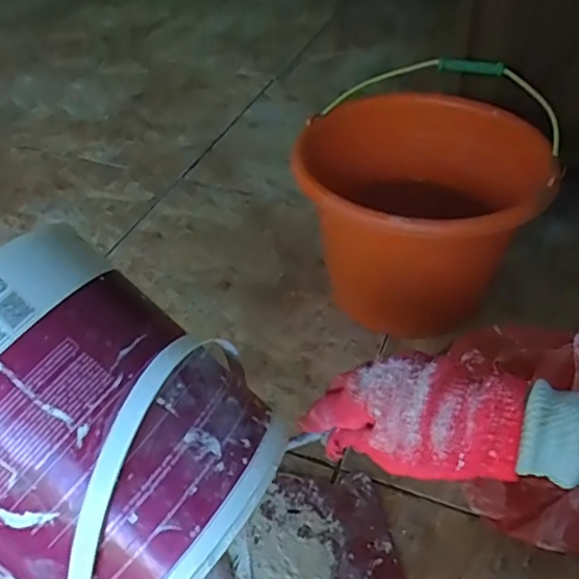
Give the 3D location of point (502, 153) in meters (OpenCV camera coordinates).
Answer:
(0.230, -0.147, 0.646)

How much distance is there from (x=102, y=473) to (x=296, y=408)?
1.170ft

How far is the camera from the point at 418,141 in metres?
0.73

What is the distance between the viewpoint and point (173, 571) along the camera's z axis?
11.46 inches

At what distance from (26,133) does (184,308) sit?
1.821ft

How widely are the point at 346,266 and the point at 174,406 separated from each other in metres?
0.37

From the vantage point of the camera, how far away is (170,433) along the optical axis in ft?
1.02

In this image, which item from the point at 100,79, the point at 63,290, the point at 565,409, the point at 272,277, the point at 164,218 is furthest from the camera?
the point at 100,79

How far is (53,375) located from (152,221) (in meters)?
0.60

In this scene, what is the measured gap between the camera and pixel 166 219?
0.89 m

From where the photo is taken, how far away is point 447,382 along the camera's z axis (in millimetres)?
382

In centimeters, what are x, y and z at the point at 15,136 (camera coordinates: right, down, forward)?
(-48.6, -27.0, 105.9)

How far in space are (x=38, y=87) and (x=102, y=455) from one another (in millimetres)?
1110

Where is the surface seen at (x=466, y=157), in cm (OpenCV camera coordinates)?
(20.6, -15.4, 69.7)

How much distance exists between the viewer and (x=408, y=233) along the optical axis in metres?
0.55

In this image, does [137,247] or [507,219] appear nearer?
[507,219]

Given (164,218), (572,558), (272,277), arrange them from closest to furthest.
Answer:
1. (572,558)
2. (272,277)
3. (164,218)

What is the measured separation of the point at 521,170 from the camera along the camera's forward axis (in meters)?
0.65

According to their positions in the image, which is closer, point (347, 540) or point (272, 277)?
point (347, 540)

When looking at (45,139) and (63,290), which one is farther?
(45,139)

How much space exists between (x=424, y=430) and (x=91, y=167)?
0.81 m

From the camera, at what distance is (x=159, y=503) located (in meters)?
0.30

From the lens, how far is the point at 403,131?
28.54 inches
